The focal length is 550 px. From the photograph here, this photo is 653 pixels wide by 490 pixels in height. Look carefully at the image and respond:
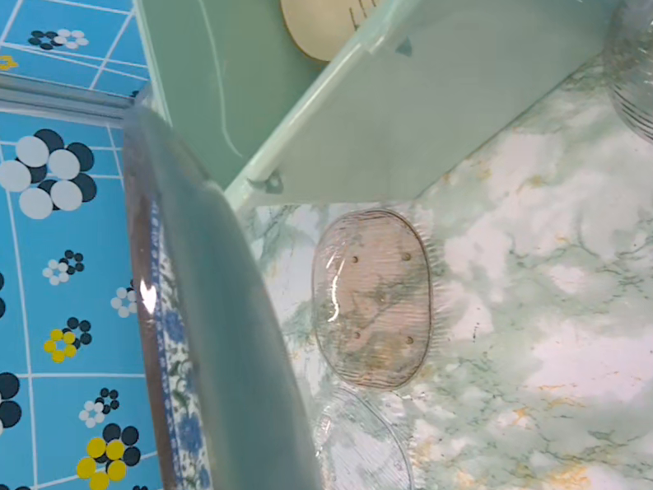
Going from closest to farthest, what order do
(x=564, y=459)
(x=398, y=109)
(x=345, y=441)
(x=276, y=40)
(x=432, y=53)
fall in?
(x=432, y=53), (x=398, y=109), (x=564, y=459), (x=276, y=40), (x=345, y=441)

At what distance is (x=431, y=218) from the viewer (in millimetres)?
451

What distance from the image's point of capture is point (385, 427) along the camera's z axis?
484mm

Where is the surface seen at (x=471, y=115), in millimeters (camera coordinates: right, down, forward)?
(91, -75, 356)

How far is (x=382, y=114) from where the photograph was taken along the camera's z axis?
304 millimetres

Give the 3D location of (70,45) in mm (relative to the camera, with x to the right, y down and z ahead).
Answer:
(-366, -266, 794)

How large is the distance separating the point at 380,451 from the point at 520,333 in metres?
0.174

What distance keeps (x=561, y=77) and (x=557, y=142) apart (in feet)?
0.127

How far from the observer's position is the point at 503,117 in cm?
38.3

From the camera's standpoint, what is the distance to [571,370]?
36.4 cm

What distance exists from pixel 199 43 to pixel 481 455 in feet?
1.191

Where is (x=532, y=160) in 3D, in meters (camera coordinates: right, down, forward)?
(0.141, -0.053, 0.387)

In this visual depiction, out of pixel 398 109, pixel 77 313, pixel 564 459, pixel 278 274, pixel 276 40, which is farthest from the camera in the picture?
pixel 77 313

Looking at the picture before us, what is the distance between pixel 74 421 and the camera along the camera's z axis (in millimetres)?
798

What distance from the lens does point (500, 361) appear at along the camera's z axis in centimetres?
40.2

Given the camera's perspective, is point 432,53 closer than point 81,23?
Yes

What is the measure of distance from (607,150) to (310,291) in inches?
11.89

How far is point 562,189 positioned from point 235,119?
23.2cm

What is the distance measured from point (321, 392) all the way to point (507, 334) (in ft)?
0.710

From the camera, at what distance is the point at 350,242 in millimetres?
521

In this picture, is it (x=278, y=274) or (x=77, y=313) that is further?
(x=77, y=313)

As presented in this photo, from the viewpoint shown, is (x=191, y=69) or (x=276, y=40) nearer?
(x=191, y=69)

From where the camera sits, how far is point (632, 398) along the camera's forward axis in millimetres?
335
